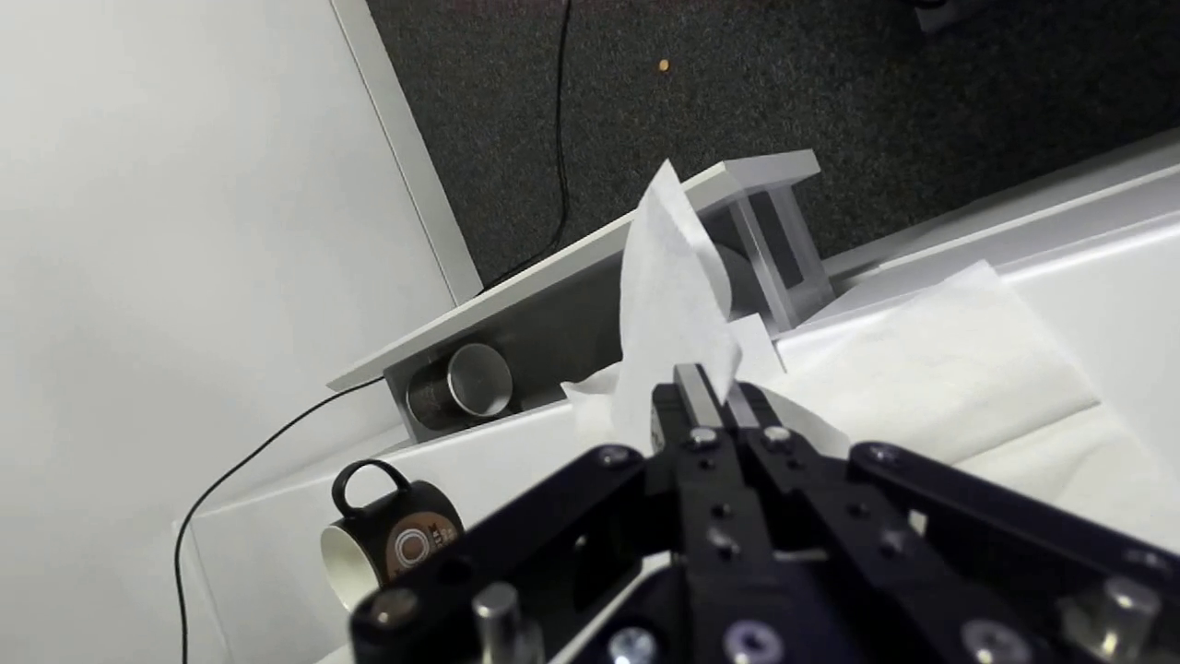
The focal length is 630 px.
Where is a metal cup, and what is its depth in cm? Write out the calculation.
Position in the image: (461, 388)
Edge pixels: (414, 417), (507, 365)
Size in pixels = sqrt((507 - 414)^2 + (417 - 365)^2) = 107 px
Physical size ≈ 12.8 cm
Distance = focal length * physical size / size in pixels = 630 * 12.8 / 107 = 75.4 cm
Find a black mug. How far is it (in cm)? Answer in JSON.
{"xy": [387, 533], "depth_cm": 51.0}
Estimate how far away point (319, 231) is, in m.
1.492
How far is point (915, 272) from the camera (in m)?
0.404
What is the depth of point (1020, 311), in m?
0.257
